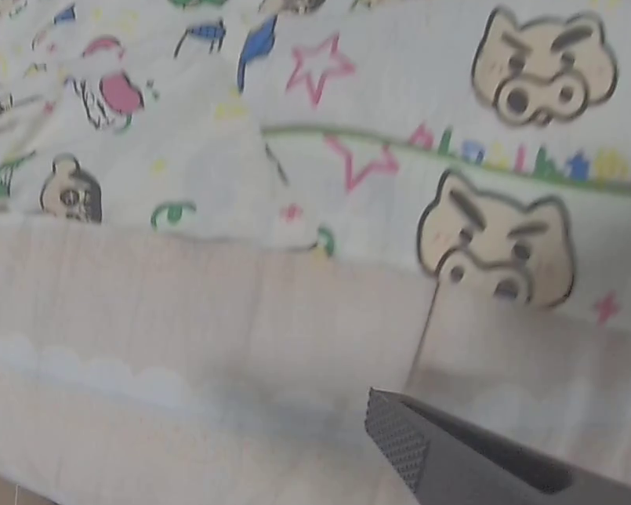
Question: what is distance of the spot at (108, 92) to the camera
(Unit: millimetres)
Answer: 182 millimetres

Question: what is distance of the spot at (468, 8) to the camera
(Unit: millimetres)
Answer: 135 millimetres

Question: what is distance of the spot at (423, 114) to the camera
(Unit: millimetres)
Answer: 142 millimetres

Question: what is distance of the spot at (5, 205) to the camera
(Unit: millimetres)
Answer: 173 millimetres

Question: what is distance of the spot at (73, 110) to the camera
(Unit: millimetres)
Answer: 186 millimetres

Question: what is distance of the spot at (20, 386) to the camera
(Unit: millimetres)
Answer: 165 millimetres

